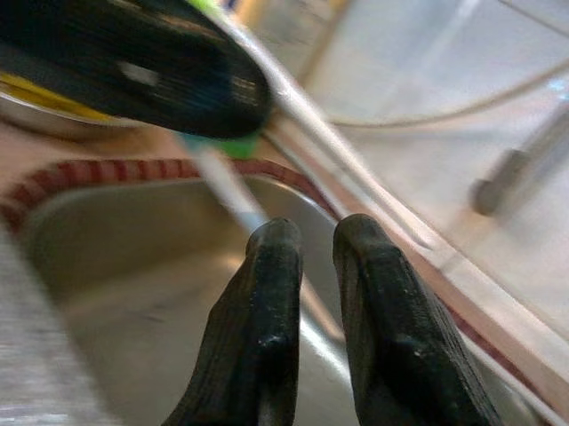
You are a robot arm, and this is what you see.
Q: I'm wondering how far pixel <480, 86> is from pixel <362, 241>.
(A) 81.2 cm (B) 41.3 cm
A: (B)
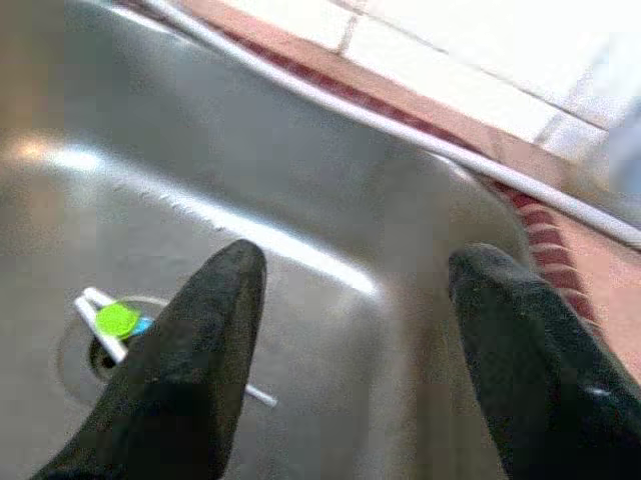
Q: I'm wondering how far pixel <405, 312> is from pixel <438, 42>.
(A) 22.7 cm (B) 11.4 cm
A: (A)
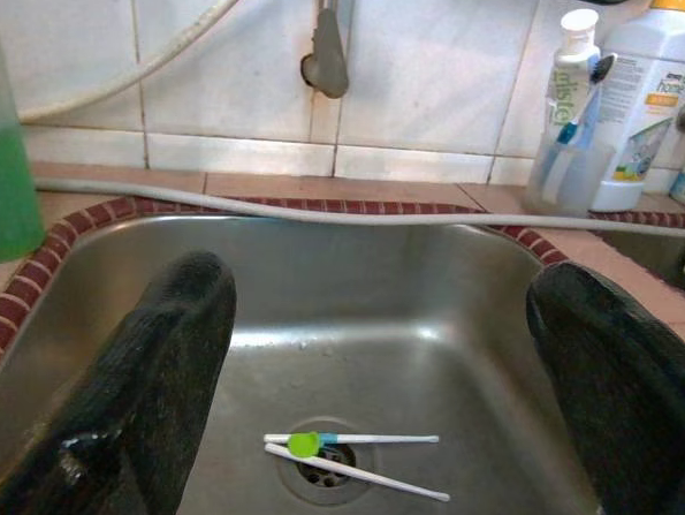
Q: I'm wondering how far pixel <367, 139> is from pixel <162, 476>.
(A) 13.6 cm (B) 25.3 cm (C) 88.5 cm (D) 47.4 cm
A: (D)
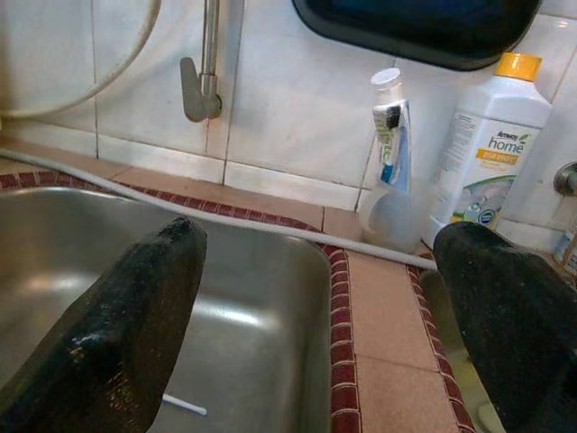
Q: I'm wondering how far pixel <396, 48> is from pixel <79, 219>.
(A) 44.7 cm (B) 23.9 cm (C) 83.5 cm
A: (A)
